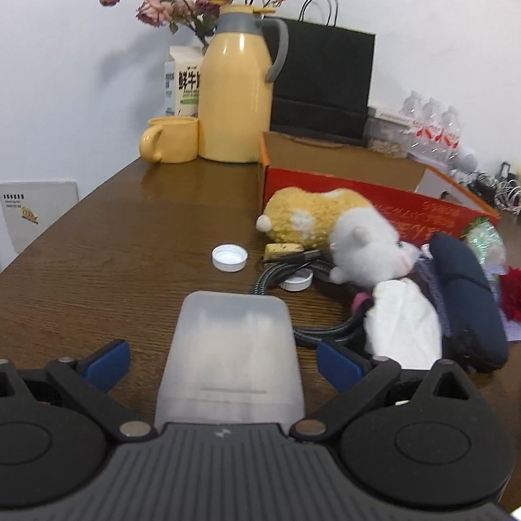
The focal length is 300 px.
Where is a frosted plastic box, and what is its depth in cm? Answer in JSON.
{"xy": [233, 366], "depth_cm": 12.8}
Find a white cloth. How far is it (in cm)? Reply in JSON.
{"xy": [402, 328], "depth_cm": 16.4}
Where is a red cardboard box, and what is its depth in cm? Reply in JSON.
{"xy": [420, 199], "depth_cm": 26.8}
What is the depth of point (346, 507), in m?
0.04
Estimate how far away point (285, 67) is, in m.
0.54
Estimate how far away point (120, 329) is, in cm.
19.5
